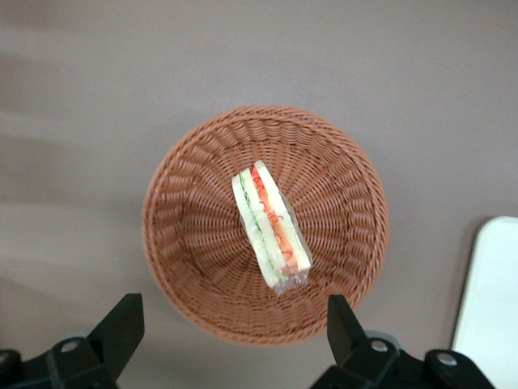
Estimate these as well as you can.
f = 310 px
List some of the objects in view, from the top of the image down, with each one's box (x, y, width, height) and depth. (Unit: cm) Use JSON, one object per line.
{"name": "brown wicker basket", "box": [143, 106, 245, 240], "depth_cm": 41.9}
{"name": "wrapped sandwich", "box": [232, 160, 80, 134], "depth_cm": 33.1}
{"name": "white rectangular board", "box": [452, 216, 66, 173], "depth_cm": 44.8}

